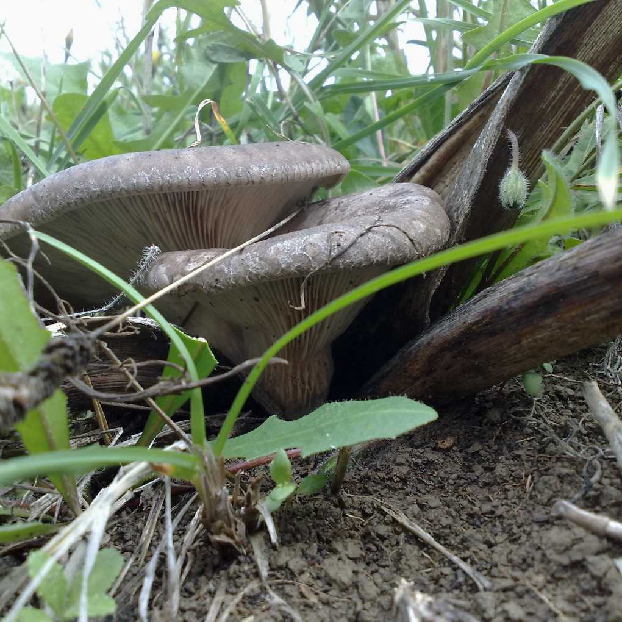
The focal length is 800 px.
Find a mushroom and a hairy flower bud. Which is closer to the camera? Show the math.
Mushroom: at (162, 207), depth ≈ 21.3 cm
Hairy flower bud: at (513, 180), depth ≈ 19.2 cm
Depths: 19.2 < 21.3
Closer: hairy flower bud
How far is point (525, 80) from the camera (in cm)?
20.2
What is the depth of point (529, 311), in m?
0.173
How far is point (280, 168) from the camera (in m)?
0.205
